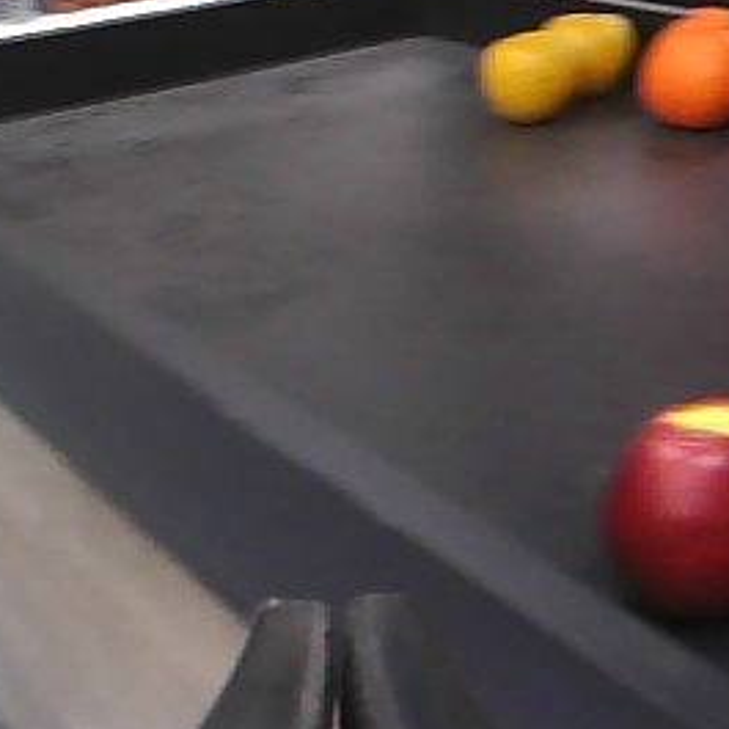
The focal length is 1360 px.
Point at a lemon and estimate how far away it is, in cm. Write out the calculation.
Pixel: (526, 67)
Opposite edges: (480, 77), (576, 77)
Size in pixels = 576 − 480 = 96 px
Physical size ≈ 8.3 cm
Distance from the camera = focal length × physical size ÷ size in pixels = 1360 × 8.3 ÷ 96 = 117.6 cm
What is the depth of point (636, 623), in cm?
43.7
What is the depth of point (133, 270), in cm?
92.5
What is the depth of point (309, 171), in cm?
110.1
